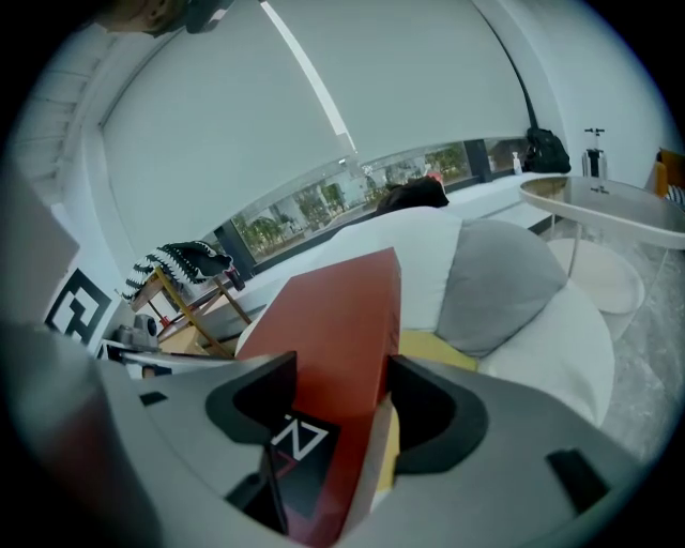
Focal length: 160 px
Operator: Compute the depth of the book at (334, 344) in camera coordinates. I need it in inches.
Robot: 4.1 in
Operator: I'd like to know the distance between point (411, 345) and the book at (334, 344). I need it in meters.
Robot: 0.353 m
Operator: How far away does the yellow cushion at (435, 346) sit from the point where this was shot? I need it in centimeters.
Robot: 34.3 cm
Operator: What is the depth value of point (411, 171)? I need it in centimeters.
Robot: 87.1 cm
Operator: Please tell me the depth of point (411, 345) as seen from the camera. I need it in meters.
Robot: 0.379 m
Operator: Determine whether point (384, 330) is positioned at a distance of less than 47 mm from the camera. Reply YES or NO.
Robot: NO
